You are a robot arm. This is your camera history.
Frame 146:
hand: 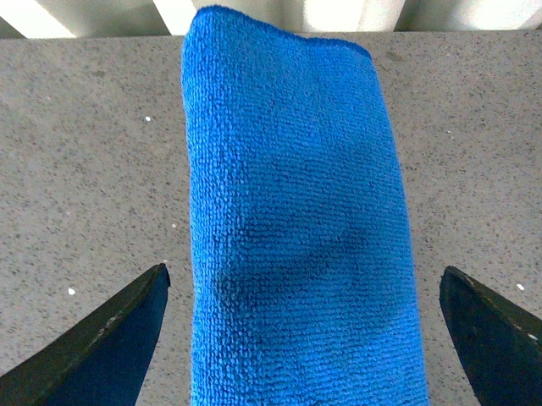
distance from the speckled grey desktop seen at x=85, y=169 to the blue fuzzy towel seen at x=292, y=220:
10 inches
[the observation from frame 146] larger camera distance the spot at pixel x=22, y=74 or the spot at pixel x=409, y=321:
the spot at pixel x=22, y=74
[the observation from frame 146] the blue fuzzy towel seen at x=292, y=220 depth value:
5 inches
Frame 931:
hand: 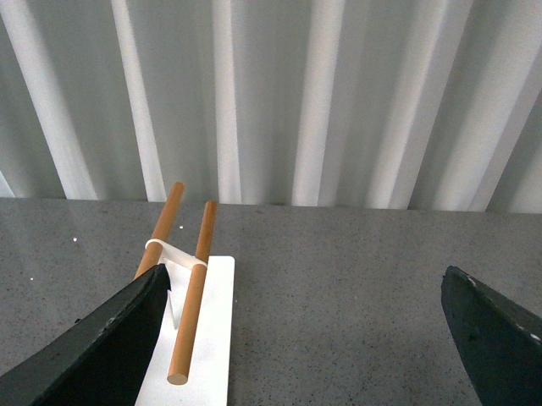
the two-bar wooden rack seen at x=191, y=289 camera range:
12 inches
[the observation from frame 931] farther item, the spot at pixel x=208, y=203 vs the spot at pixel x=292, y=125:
the spot at pixel x=292, y=125
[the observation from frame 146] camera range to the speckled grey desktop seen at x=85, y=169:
12 inches
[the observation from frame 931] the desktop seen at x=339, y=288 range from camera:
19 inches
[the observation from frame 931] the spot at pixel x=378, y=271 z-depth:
20 inches
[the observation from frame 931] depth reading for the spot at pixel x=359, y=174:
26 inches
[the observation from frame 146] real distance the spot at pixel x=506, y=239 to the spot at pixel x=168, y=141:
12 inches
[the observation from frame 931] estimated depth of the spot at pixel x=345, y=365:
15 inches
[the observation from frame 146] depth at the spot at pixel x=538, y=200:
11 inches
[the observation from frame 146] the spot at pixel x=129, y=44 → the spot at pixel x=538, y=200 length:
16 inches
